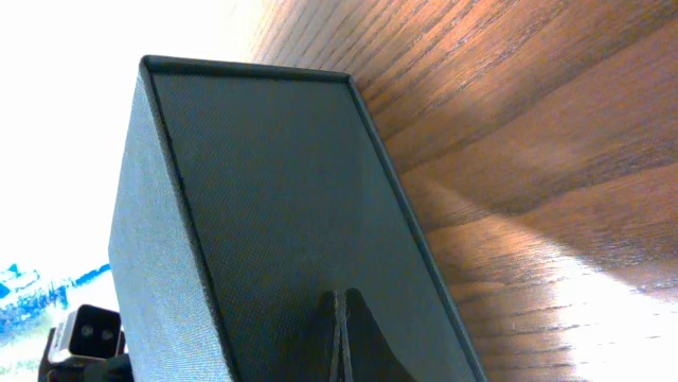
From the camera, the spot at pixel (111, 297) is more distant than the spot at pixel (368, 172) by 909 mm.
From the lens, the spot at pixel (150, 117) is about 95 mm away.
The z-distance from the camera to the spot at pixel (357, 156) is 129 mm.
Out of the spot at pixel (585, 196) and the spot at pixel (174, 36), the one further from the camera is the spot at pixel (174, 36).
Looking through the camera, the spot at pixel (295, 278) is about 96 mm away.
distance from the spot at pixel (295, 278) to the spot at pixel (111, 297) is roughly 1196 mm
